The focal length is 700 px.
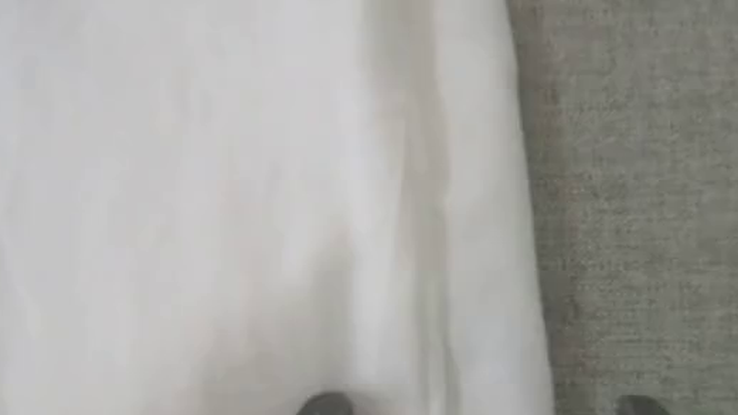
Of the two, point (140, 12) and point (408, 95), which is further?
point (140, 12)

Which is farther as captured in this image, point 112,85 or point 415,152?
point 112,85

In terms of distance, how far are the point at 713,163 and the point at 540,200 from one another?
1.16 inches

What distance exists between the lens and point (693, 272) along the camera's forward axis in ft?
0.35

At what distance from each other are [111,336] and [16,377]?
2.2cm

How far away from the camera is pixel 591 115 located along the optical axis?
0.394 ft

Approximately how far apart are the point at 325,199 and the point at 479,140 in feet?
0.09

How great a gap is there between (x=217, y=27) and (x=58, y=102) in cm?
3.4

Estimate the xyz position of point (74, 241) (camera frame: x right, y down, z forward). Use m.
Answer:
(-0.053, 0.007, 0.137)

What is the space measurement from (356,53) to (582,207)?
45 millimetres

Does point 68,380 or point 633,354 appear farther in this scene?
point 68,380

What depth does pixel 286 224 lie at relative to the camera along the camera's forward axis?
0.399 feet

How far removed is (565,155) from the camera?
0.12 m

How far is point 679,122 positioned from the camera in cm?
11.6

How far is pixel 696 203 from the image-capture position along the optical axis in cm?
11.0

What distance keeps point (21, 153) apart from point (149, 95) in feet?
0.09

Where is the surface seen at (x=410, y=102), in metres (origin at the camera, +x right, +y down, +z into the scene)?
(0.007, -0.017, 0.119)

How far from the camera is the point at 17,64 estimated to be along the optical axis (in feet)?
0.48

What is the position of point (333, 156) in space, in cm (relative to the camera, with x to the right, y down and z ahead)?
(-0.6, -0.8, 11.9)

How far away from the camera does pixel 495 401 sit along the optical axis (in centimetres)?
10.4

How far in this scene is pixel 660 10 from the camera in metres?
0.12
